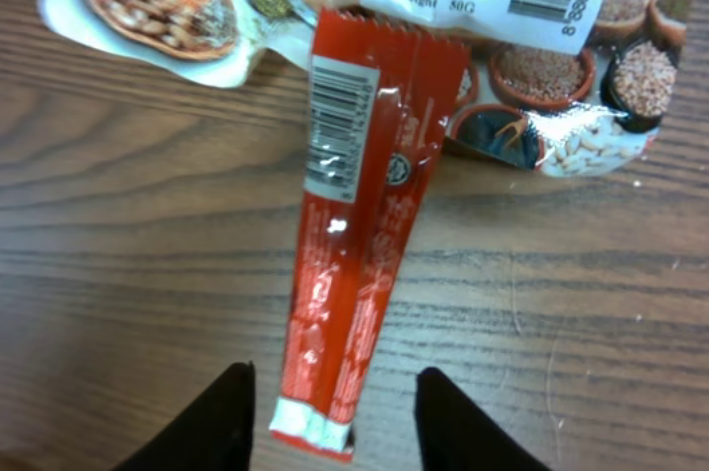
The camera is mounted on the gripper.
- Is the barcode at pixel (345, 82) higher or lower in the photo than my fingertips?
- Higher
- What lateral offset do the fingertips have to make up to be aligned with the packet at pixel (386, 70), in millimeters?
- Right 10 mm
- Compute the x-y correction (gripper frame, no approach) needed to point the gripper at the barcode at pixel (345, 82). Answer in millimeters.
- Right 1 mm and up 60 mm
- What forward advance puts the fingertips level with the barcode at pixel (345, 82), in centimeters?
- 3.3 cm
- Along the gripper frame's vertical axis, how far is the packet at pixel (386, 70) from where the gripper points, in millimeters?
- Up 63 mm
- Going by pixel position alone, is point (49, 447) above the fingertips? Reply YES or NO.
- NO
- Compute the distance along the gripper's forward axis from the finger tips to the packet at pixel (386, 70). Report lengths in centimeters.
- 3.0 cm
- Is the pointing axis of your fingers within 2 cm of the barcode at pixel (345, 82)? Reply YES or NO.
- NO
